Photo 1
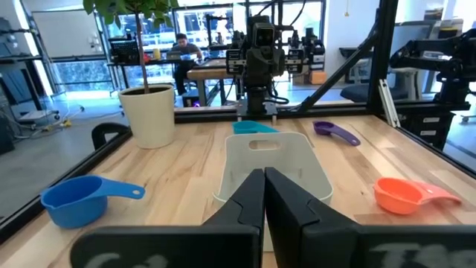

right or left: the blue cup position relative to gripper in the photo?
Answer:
left
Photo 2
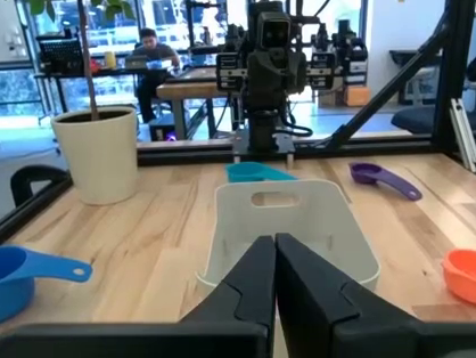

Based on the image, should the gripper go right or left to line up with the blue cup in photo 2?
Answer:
left
